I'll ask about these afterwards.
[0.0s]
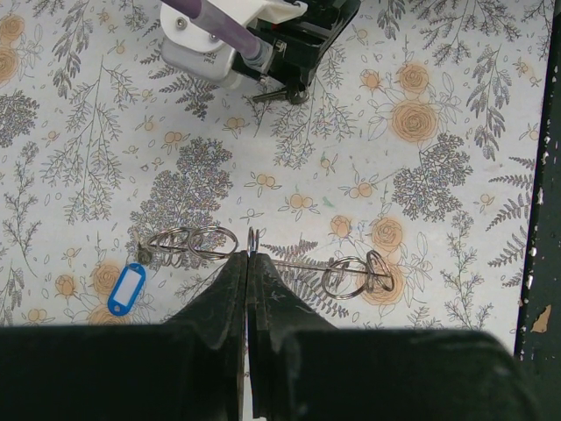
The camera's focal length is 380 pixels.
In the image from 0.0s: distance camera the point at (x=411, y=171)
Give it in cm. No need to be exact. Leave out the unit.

34

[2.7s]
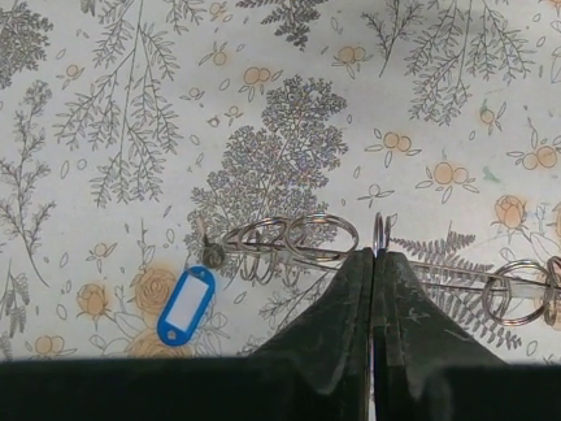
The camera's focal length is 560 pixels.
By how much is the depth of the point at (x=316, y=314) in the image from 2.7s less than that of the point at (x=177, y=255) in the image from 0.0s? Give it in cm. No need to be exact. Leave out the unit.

23

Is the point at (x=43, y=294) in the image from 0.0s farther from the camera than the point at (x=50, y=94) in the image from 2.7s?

no

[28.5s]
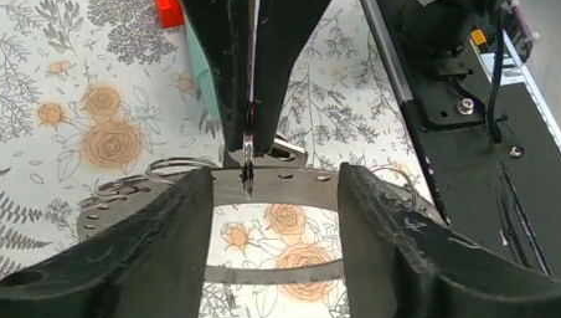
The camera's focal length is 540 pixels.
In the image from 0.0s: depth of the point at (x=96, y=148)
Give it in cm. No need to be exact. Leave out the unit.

35

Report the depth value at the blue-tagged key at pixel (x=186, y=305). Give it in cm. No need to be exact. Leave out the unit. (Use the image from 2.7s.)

34

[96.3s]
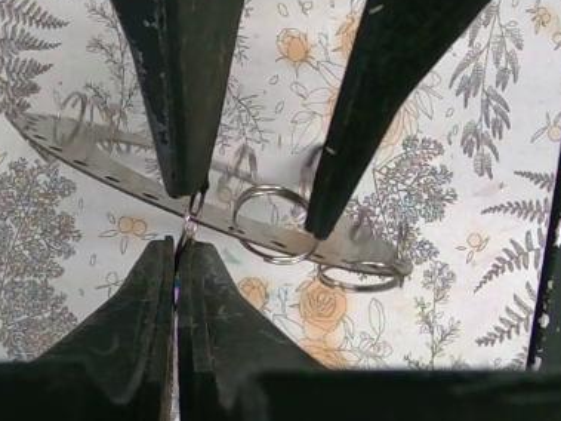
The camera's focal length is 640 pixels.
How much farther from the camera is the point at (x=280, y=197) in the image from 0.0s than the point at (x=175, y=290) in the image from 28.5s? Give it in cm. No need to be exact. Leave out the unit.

24

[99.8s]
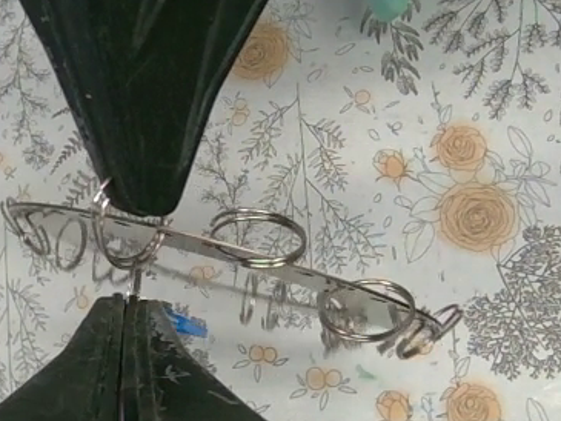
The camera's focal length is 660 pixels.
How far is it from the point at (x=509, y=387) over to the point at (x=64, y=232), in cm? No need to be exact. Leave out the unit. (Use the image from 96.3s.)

35

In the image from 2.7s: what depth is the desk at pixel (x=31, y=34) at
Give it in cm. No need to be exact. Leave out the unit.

39

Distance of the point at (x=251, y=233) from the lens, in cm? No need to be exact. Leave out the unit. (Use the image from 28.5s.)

38

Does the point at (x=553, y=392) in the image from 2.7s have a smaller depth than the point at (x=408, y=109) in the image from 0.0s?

yes

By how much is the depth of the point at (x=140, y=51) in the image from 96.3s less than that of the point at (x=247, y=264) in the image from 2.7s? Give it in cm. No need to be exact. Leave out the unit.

24

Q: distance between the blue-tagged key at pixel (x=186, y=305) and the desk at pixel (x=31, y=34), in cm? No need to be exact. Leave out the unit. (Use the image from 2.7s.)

21

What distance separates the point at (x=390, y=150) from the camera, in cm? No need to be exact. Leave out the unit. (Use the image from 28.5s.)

43

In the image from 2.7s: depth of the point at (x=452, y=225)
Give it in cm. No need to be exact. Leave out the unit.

31

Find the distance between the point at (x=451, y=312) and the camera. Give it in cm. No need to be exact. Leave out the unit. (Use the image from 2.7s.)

30

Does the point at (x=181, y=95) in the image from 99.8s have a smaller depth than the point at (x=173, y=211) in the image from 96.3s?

yes

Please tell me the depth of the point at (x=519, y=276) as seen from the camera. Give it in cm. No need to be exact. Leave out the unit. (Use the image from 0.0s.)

32

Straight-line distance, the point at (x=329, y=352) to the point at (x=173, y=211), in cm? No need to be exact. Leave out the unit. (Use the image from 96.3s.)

12

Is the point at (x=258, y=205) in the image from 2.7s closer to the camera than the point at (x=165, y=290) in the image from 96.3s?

no

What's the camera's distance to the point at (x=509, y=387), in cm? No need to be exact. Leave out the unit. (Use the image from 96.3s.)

3

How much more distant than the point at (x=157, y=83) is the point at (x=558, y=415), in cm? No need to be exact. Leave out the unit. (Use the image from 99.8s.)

23

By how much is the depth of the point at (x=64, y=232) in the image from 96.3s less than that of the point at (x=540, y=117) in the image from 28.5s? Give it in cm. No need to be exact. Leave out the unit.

10

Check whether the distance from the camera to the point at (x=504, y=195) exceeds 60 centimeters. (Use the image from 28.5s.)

no

